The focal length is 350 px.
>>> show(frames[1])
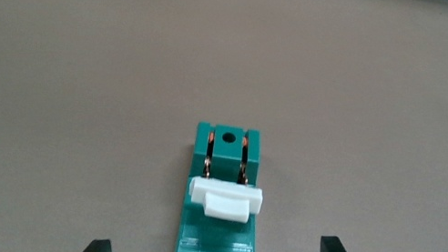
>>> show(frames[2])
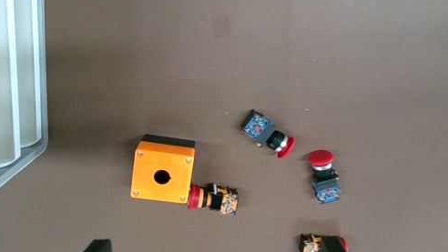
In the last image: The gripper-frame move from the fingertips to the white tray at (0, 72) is 0.258 m left, 0.087 m up and 0.234 m forward.
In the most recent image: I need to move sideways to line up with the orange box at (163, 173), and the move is 0.096 m left.
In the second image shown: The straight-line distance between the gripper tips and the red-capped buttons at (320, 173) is 0.399 m.
